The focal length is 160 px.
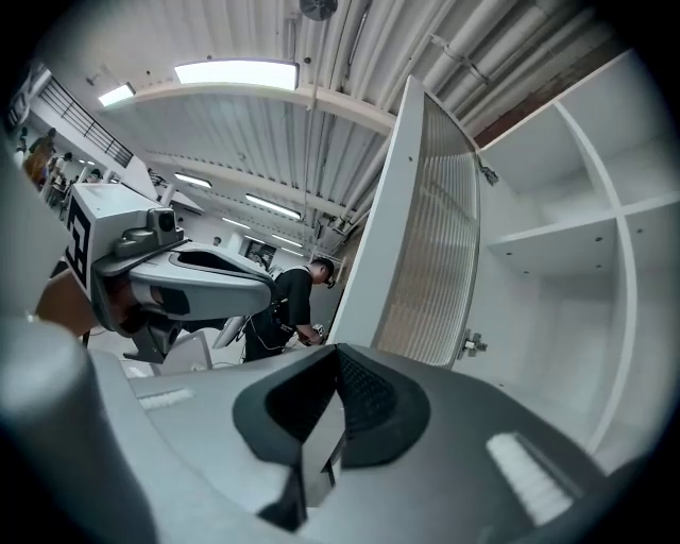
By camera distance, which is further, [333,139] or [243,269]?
[333,139]

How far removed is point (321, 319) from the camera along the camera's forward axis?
2260 mm

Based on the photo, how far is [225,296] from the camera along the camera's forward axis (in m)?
0.098

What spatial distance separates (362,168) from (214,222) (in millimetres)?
4752

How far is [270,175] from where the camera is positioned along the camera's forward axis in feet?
8.422

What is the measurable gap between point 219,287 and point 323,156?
2.263m

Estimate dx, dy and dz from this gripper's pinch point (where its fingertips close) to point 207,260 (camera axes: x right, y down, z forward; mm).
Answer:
(-122, -61, 27)

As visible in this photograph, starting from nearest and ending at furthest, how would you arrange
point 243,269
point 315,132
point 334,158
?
point 243,269
point 315,132
point 334,158

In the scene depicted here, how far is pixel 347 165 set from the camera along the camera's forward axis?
6.094ft

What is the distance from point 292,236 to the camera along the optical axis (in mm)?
4285

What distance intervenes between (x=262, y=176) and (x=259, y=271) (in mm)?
3377

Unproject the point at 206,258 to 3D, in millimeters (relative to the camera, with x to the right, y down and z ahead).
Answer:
(-130, -10, 132)

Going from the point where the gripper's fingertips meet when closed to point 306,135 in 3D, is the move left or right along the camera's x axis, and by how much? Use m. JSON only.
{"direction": "left", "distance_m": 0.367}

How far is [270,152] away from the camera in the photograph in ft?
6.372

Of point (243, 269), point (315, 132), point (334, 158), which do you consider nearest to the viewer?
point (243, 269)

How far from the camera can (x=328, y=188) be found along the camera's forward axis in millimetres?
2514

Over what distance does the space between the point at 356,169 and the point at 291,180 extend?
4.194 feet

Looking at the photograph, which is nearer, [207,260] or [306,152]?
[207,260]

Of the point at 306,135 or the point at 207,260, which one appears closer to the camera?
the point at 207,260

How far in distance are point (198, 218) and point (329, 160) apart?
4.818m

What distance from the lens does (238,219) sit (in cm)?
409.6

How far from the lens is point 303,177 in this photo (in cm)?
241.8

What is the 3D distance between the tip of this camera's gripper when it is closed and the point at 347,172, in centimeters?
232.9

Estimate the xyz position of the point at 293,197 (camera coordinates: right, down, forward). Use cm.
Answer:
(-85.1, -135.3, 282.6)

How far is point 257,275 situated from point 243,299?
0.88 inches

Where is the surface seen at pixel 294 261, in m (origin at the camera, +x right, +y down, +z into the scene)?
(-1.314, -0.210, 4.688)
